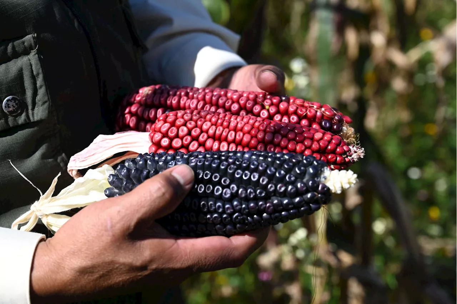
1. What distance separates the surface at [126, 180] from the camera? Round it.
It's about 0.44 meters away.
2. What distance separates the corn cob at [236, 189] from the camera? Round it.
It's about 0.43 meters away.
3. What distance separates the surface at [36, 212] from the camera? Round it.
It's about 0.45 meters away.
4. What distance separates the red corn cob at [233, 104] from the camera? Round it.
It's about 0.50 meters away.
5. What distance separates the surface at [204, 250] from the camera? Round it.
It's about 0.43 meters away.
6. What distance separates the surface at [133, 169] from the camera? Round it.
It's about 0.44 meters away.
